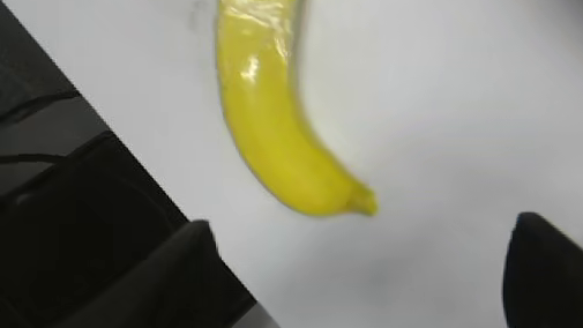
Prompt: Could you work out how far sideways the hand has to go to line up with the banana at <266, 87> (cm)? Leave out the unit. Positive means right.
Response: -4.3

Prompt: Report the depth value at the banana at <266, 87>. [cm] Leave out the unit.
Response: 26.1

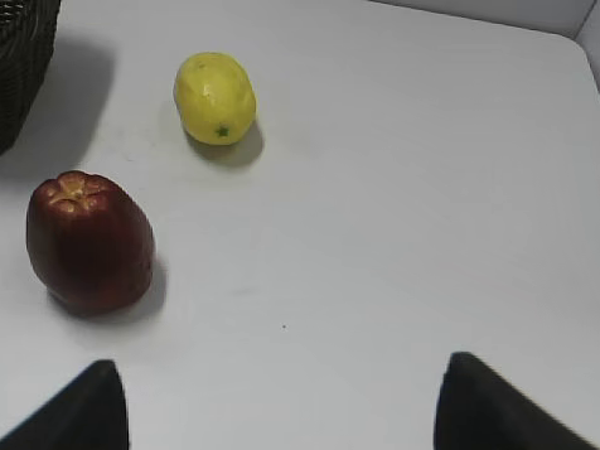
Prompt: Could you work out how far sideways the hand has to go to line up with the red apple (cm)? Leave out the unit. Count right as positive.
Response: -10.5

Prompt: Report the depth value at the red apple. [cm] Leave out the unit.
Response: 34.3

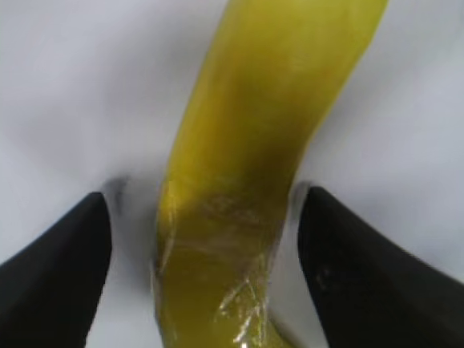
Prompt: Could you work out how far sideways the hand has to go to line up with the banana at <272, 155> (cm)? Leave out the unit. Positive means right.
Response: 2.0

Prompt: Report the depth value at the banana at <272, 155>. [cm] Leave out the unit.
Response: 11.8

